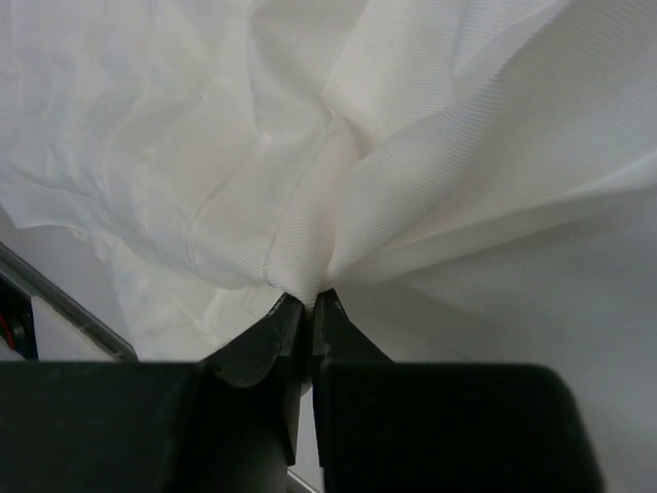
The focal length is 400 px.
(1) Please tell me whether the spot at pixel column 121, row 178 or the spot at pixel column 494, row 269 is farther from the camera.
A. the spot at pixel column 121, row 178 B. the spot at pixel column 494, row 269
Solution: A. the spot at pixel column 121, row 178
(2) Please tell me whether the spot at pixel column 25, row 177 or the spot at pixel column 242, row 120 is farther from the camera.
A. the spot at pixel column 25, row 177 B. the spot at pixel column 242, row 120
Solution: A. the spot at pixel column 25, row 177
(3) Please tell me whether the spot at pixel column 287, row 448 or the spot at pixel column 149, row 195 is farther from the camera.
A. the spot at pixel column 287, row 448 B. the spot at pixel column 149, row 195
Solution: B. the spot at pixel column 149, row 195
